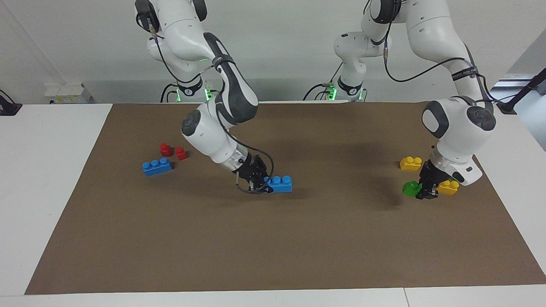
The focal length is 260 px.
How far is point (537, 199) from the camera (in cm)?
98.7
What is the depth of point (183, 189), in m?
0.971
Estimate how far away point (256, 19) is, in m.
1.553
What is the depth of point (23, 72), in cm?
174.7
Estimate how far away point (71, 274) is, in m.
0.797
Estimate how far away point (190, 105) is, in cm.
135.3
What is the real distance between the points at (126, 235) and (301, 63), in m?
1.478
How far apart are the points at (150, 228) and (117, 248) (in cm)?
11.1
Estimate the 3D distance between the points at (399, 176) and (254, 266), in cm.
64.3
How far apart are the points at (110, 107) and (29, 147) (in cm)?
33.7
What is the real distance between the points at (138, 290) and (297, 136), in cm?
77.9
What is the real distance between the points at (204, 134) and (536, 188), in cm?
126.1
